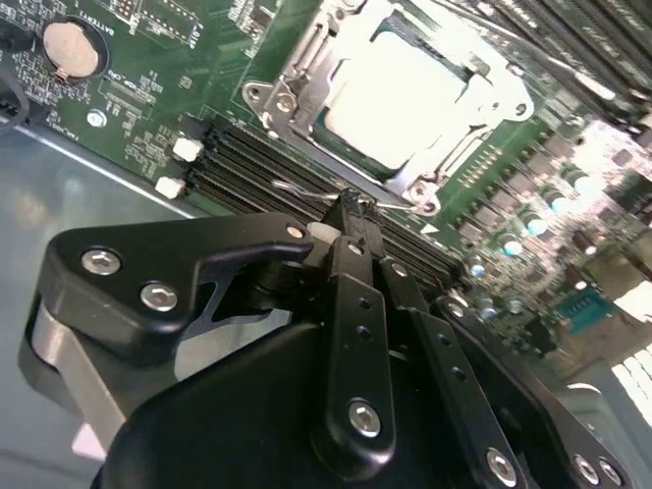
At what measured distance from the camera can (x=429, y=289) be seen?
215 millimetres

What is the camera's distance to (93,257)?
71 millimetres

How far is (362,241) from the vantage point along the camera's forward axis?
0.129m

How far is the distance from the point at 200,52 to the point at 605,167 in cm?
17.9

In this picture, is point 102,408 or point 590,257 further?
point 590,257

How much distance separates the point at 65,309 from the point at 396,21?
0.453 feet

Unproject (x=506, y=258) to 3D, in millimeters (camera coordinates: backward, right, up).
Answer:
(-207, 94, -8)

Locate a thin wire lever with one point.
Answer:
[327, 196]

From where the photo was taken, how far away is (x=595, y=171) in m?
0.179

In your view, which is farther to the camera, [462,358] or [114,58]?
[114,58]

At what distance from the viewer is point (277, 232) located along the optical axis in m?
0.107

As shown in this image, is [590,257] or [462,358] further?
[590,257]

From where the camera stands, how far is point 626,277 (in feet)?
0.613

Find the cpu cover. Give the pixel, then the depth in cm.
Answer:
(307,71), 15.4 cm

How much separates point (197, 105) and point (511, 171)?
13.8 centimetres

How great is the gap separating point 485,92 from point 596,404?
155 millimetres

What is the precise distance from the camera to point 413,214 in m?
0.194

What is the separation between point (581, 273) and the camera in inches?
8.22

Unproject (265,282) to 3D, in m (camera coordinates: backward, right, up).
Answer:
(-0.107, -0.016, -0.011)
